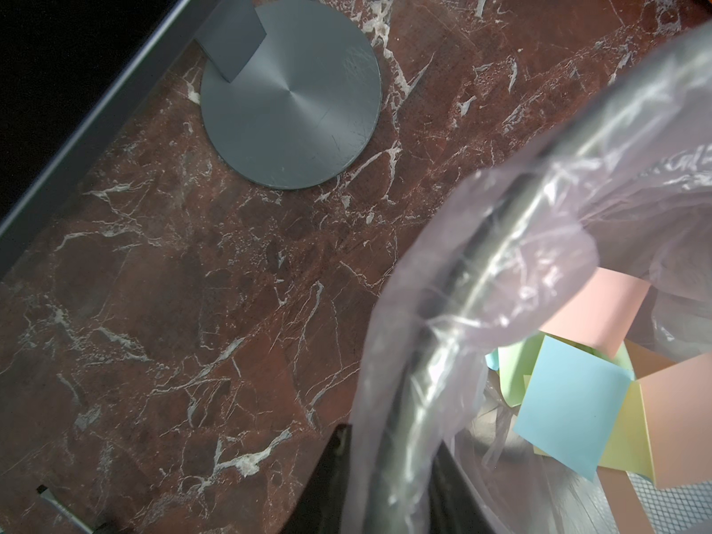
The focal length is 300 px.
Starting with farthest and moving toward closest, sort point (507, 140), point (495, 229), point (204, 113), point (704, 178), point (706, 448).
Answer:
point (204, 113) > point (507, 140) > point (706, 448) > point (704, 178) > point (495, 229)

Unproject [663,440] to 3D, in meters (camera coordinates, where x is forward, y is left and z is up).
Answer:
(0.158, -0.179, -0.095)

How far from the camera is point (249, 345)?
0.34 m

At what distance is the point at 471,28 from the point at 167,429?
0.53 metres

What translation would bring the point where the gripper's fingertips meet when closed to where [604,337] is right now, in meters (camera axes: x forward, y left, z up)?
(0.091, -0.158, 0.005)

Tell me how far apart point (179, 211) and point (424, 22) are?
1.119ft

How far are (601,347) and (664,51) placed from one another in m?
0.19

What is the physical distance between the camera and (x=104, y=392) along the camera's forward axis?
0.35 metres

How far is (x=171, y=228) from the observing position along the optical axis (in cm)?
35.4

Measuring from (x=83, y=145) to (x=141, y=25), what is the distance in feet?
0.21

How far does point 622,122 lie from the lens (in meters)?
0.06

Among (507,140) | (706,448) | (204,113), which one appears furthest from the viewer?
(204,113)

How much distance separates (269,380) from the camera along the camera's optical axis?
13.03 inches

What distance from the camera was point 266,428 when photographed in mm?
328

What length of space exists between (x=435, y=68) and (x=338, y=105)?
0.383 feet

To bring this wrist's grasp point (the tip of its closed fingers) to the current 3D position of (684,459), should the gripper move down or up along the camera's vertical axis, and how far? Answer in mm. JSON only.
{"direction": "down", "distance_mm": 51}

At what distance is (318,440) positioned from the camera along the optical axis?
1.052 feet

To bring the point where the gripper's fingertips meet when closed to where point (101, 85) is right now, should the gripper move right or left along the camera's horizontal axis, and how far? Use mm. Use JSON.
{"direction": "left", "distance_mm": 131}

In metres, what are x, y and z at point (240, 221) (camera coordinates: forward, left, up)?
(0.345, 0.126, 0.047)

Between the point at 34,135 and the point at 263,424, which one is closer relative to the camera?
the point at 34,135

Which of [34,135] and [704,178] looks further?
[34,135]

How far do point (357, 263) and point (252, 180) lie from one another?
0.14 meters

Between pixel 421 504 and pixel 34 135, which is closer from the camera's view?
pixel 421 504

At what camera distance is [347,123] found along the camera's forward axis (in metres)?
0.33

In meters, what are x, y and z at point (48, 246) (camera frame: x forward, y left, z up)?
(0.371, 0.344, 0.022)

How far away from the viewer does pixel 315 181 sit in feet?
1.07

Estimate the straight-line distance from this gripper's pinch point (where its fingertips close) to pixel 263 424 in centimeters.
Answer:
27.8
